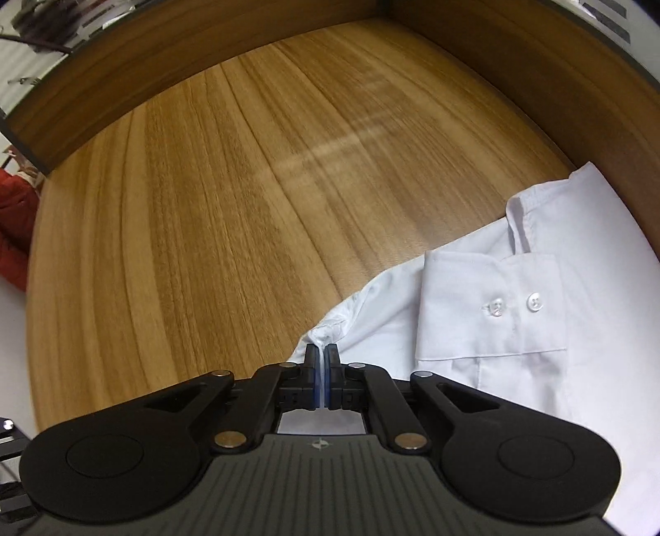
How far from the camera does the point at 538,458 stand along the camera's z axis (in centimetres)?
4.3

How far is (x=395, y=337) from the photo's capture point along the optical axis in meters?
0.177

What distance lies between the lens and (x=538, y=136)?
22.2cm

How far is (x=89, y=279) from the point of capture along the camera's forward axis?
0.241 m

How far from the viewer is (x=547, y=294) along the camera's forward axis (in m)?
0.161

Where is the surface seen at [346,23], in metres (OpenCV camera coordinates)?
(0.039, -0.419, 0.358)

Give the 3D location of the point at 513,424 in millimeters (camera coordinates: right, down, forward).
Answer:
(45, 34, 56)

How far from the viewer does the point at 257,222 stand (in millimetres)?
231

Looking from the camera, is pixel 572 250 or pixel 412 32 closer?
pixel 572 250

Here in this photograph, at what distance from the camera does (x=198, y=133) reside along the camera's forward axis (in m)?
0.290

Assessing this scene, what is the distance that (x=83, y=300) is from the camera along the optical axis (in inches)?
9.20

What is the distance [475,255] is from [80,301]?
1.139 feet

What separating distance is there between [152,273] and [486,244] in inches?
10.32

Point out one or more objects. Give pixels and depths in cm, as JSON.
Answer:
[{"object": "cuff", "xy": [491, 305], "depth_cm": 16.4}, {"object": "collar", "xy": [549, 202], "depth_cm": 18.6}]

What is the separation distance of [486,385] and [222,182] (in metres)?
0.260

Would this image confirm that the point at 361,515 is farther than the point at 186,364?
No

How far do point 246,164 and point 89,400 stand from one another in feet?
0.854
